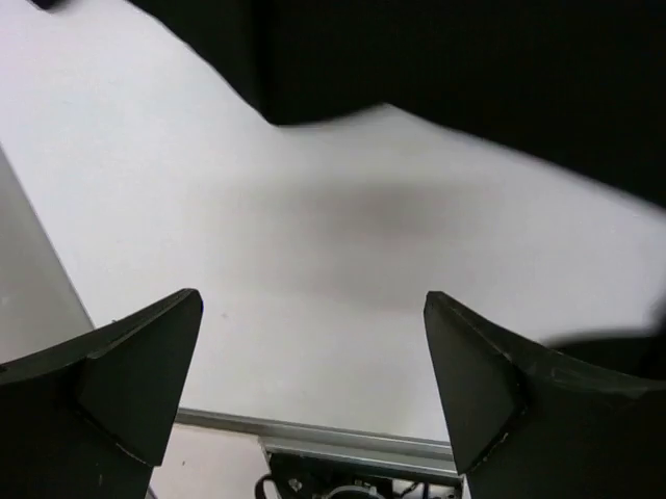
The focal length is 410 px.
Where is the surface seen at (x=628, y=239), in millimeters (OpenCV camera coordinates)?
(175, -8, 233)

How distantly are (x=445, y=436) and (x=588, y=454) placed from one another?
0.335 m

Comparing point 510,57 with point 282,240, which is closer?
point 510,57

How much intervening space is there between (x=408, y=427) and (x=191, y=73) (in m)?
0.331

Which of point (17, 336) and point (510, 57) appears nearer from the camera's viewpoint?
point (510, 57)

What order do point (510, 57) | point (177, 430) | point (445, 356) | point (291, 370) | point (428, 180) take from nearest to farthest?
point (445, 356) → point (510, 57) → point (428, 180) → point (291, 370) → point (177, 430)

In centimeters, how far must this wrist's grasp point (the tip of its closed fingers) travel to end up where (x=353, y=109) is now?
13.0

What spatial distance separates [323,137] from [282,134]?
26mm

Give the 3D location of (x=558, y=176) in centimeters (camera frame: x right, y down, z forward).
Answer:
(12.9, -4.3, 22.5)

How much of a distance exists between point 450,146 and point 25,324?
431mm

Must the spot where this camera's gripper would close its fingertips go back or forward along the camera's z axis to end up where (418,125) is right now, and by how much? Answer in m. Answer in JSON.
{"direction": "forward", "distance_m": 0.080}

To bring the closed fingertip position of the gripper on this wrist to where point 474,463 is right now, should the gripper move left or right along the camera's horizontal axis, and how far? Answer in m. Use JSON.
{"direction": "right", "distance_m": 0.043}

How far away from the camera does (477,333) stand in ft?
0.329

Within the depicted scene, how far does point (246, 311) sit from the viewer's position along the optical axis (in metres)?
0.340

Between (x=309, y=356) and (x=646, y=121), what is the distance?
27.4 cm

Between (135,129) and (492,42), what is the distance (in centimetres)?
22.5

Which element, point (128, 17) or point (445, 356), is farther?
point (128, 17)

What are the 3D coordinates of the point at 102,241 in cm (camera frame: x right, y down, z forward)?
(-18.6, -1.0, 34.0)

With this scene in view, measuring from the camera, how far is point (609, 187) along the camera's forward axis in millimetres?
221

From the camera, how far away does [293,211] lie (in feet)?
0.914

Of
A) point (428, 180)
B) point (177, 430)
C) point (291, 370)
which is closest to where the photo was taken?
point (428, 180)

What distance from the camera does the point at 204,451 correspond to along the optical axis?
1.521 ft

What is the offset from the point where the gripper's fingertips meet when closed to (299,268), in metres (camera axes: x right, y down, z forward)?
(-0.014, -0.005, 0.154)

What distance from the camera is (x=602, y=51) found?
0.613 ft

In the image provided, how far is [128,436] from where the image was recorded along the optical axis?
98 mm

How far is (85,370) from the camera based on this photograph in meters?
0.080

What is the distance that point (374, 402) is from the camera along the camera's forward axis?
360 millimetres
